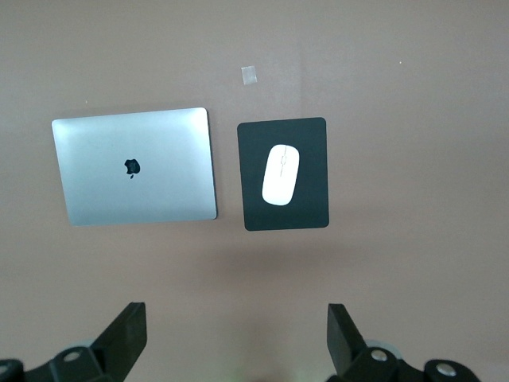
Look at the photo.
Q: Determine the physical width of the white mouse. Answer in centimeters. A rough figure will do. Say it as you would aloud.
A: six centimetres
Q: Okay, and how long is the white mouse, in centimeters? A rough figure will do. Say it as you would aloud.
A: eleven centimetres
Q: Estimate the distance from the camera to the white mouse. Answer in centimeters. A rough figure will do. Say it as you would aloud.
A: fifty-eight centimetres
